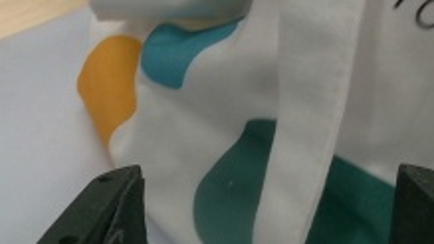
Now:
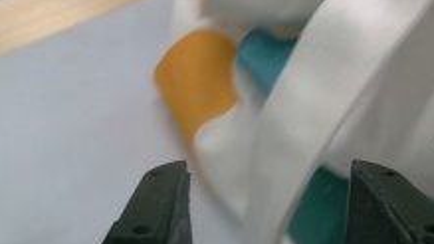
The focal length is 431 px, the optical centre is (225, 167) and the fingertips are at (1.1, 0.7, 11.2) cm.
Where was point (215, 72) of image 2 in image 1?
[125, 74]
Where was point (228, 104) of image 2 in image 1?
[134, 104]
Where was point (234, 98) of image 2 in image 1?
[136, 97]
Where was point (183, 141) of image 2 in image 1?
[103, 148]
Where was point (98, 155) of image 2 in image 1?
[17, 168]
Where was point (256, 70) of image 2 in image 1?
[161, 64]
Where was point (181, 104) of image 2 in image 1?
[100, 110]
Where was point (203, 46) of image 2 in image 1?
[116, 50]
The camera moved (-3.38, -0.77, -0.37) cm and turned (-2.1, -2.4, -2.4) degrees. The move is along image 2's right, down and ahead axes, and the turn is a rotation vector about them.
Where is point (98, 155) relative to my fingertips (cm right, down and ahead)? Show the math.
Same point in image 1: (17, 168)
Lens distortion: small
Without the rotation = (17, 168) rotated by (2.1, 2.4, 2.4) degrees = (39, 144)
Shift in x = 39 - 98 = -59 px
Pixels from centre = 39 - 225 = -186 px
Depth = (focal length * move right - pixels from centre * move ahead) / shift = (431 * (-3.38) - (-186) * (-0.37)) / (-59) = (-1456.78 - 68.82) / (-59) = -1525.6 / (-59) = 25.9 cm
Right of the camera = (x - centre x) * depth / focal length = (98 - 225) * 25.9 / 431 = -7.6 cm
Down from the camera = (y - centre y) * depth / focal length = (155 - 167) * 25.9 / 431 = -0.7 cm
From the fingertips = (right, down, depth) - fingertips = (-7.6, -0.7, 25.9) - (1.1, 0.7, 11.2) = (-8.7, -1.4, 14.7) cm
Would the fingertips close on that exact spot? no
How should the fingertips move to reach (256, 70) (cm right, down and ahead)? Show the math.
Same point in image 1: (161, 64)
Lens distortion: small
Without the rotation = (161, 64) rotated by (2.1, 2.4, 2.4) degrees = (184, 45)
Shift in x = 184 - 256 = -72 px
Pixels from centre = 184 - 225 = -41 px
Depth = (focal length * move right - pixels from centre * move ahead) / shift = (431 * (-3.38) - (-41) * (-0.37)) / (-72) = (-1456.78 - 15.17) / (-72) = -1471.95 / (-72) = 20.4 cm
Right of the camera = (x - centre x) * depth / focal length = (256 - 225) * 20.4 / 431 = 1.5 cm
Down from the camera = (y - centre y) * depth / focal length = (70 - 167) * 20.4 / 431 = -4.6 cm
From the fingertips = (right, down, depth) - fingertips = (1.5, -4.6, 20.4) - (1.1, 0.7, 11.2) = (0.4, -5.3, 9.2) cm
Would the fingertips close on that exact spot? no
